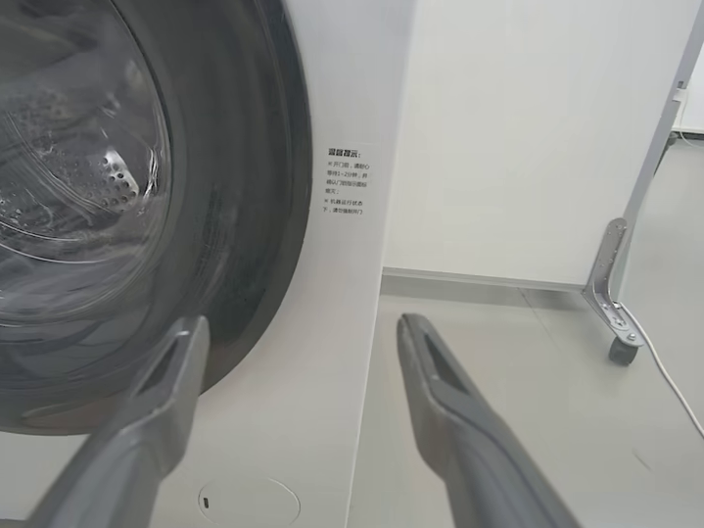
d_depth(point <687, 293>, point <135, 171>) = 91.3 centimeters
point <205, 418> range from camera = 46.0 centimeters
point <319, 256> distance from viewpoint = 39.4 centimeters
